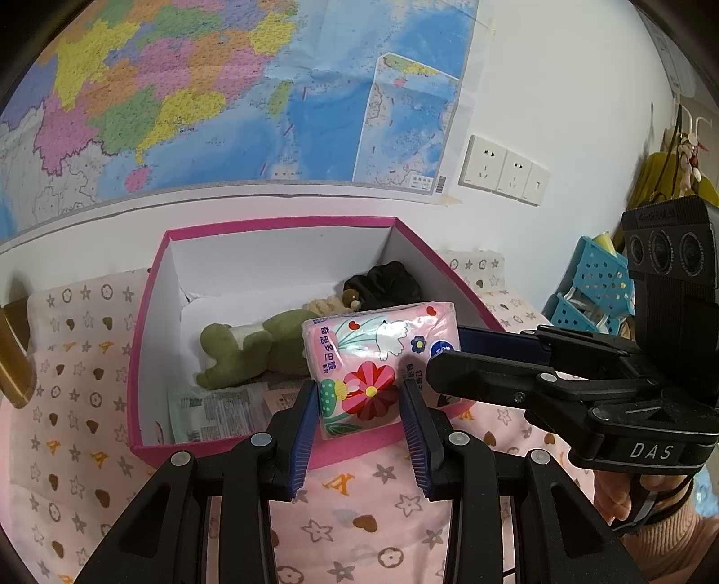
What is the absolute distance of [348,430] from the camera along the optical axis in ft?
0.377

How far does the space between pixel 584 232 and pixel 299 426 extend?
3.037 ft

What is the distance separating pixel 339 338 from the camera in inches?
4.45

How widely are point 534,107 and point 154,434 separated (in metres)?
0.649

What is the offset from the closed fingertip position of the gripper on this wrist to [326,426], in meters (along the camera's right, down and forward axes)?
(-0.015, 0.013, -0.017)

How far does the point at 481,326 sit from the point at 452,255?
0.237m

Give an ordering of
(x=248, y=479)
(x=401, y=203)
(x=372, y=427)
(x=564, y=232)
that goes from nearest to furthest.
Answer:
(x=248, y=479), (x=372, y=427), (x=401, y=203), (x=564, y=232)

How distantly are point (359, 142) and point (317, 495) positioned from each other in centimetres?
37.5

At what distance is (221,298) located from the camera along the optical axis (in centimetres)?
32.2

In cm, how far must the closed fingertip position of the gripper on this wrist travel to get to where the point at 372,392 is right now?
1.5

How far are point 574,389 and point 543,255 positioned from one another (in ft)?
2.245

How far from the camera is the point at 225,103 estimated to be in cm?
20.3

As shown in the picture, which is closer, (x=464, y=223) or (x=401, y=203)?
(x=401, y=203)

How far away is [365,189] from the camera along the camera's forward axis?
34.1 cm

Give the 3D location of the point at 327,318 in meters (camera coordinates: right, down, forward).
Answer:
(-0.014, 0.001, 0.116)

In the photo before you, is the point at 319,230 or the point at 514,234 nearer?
the point at 319,230

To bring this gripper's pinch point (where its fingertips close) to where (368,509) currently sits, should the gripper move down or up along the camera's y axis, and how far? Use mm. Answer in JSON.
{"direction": "down", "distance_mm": 122}

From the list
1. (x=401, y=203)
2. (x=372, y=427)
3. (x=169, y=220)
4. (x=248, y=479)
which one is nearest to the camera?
(x=248, y=479)

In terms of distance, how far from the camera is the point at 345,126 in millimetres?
273

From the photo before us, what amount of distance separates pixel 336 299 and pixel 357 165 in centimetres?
17.4

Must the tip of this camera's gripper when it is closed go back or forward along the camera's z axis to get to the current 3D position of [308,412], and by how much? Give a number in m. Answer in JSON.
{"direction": "back", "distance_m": 0.035}

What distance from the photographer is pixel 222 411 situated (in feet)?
0.639

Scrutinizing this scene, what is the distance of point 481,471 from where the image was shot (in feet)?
0.204

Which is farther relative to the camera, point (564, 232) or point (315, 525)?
point (564, 232)

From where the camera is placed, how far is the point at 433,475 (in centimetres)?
6.7

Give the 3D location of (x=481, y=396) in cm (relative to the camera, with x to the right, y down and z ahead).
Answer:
(4.7, 3.1, 9.8)

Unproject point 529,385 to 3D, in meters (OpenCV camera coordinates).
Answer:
(0.062, 0.025, 0.086)
